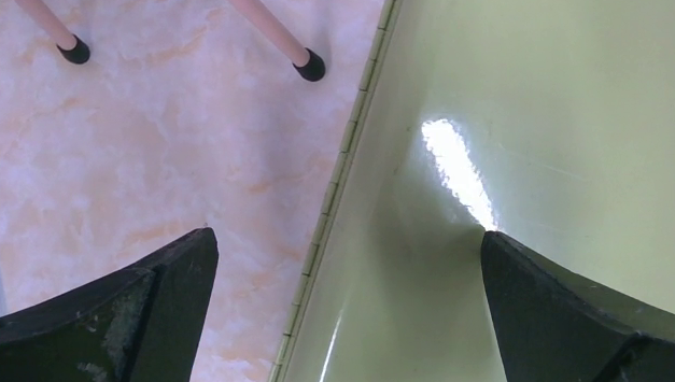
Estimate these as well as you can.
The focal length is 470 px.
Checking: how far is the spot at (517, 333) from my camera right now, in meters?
0.116 meters.
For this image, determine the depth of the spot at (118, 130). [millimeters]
387 millimeters.
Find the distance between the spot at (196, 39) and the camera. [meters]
0.377 meters.
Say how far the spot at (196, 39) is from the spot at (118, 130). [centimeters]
10.0 centimeters.
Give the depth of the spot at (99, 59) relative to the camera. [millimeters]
391 millimeters.
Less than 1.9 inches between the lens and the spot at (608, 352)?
Nope.
